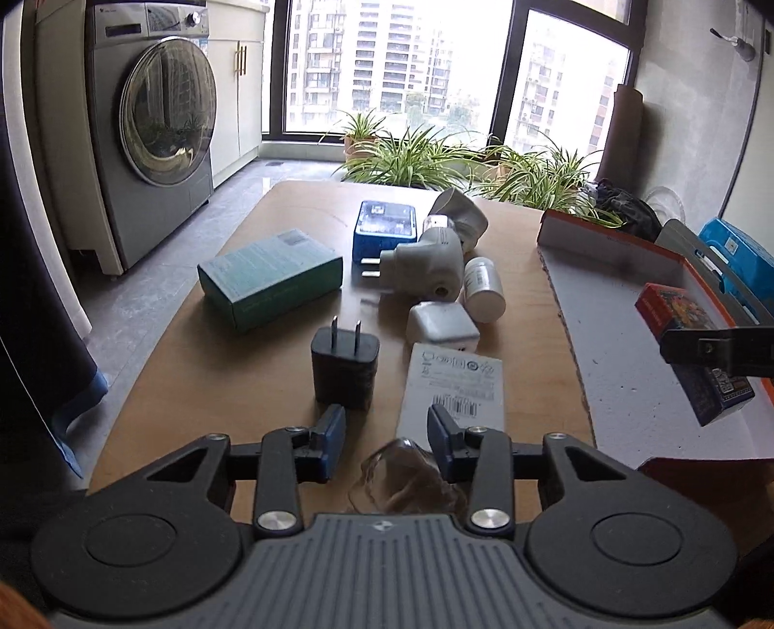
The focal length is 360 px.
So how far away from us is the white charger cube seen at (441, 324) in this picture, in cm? It's 23 cm away.
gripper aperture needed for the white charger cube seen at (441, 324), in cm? 5 cm or so.
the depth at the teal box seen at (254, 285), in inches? Close to 9 in.
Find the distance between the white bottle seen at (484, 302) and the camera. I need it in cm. That's 27 cm.
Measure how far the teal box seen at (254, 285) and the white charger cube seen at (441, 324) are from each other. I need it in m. I'd say 0.13 m.
